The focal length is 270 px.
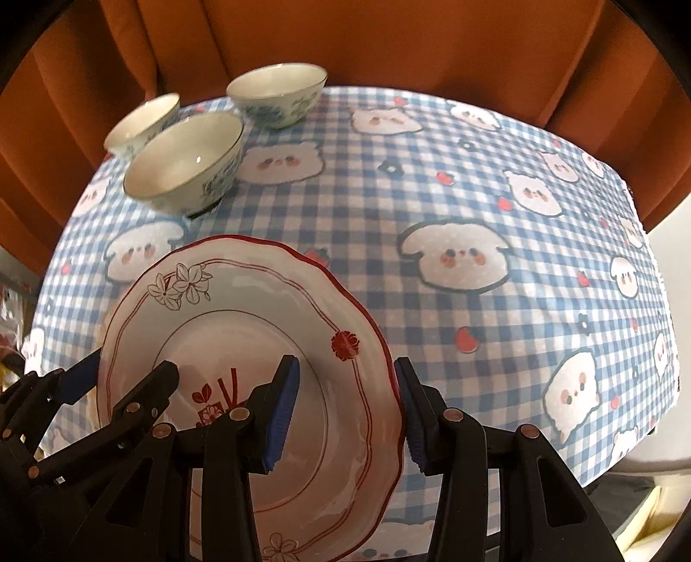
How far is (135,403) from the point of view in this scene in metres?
0.079

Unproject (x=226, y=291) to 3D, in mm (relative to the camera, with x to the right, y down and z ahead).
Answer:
(-59, -3, 126)

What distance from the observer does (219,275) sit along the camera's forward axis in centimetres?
12.3

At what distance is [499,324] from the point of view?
0.674 feet

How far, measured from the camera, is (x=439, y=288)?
0.216 metres

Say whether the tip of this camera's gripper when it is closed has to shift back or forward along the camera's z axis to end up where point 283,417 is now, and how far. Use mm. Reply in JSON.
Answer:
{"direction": "back", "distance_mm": 47}

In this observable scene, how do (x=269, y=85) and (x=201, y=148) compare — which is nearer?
(x=201, y=148)

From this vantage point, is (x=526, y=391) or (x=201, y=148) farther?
(x=201, y=148)

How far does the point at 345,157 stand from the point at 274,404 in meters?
0.275

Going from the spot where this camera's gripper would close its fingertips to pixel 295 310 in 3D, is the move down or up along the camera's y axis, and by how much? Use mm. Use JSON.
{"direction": "up", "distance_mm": 30}

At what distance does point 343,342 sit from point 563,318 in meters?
0.256

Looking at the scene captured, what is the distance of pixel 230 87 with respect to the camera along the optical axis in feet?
0.767

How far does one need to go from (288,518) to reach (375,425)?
0.210ft

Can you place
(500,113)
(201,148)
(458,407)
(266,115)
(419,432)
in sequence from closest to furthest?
(419,432) < (458,407) < (201,148) < (266,115) < (500,113)

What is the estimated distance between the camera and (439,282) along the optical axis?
0.715 feet

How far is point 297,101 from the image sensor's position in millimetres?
234

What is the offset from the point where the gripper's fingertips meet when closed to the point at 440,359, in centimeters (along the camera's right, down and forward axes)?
(7.4, 1.2, 6.4)

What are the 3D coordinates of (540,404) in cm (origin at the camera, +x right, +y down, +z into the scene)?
(17.9, 9.8, 17.8)

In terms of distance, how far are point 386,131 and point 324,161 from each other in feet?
0.354

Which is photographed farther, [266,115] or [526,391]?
[266,115]

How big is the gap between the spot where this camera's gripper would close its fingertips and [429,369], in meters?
0.090

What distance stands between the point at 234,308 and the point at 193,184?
0.114 m

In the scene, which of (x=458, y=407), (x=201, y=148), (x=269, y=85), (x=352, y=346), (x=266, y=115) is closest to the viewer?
(x=352, y=346)

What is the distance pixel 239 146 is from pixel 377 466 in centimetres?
23.9

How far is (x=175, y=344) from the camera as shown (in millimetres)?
130

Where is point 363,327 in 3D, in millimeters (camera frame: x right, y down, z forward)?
(8, 12, 105)

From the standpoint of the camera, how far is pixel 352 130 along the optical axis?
0.296 metres
